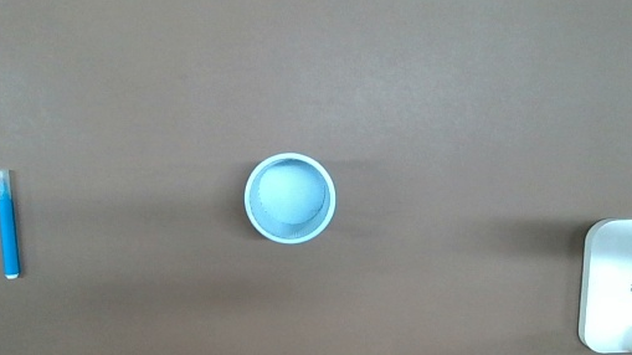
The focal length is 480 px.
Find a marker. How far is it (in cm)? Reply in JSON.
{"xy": [9, 245], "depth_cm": 57.4}
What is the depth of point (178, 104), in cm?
54.8
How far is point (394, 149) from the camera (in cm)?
55.8
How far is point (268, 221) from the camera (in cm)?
53.6
